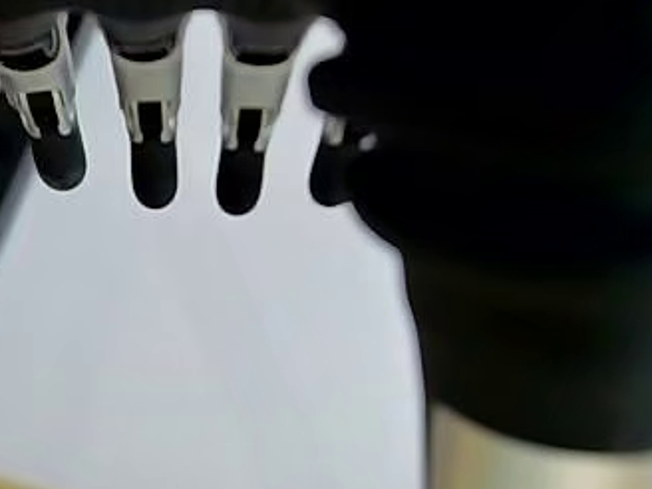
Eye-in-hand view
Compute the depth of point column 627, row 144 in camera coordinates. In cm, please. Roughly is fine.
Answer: 5
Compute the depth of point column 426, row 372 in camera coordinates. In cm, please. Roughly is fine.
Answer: 7
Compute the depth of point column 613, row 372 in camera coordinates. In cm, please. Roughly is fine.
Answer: 5
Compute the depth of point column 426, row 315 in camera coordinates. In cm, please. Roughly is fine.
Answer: 6
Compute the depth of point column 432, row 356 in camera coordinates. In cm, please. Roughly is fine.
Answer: 6
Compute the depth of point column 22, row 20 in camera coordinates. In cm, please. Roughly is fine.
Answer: 7
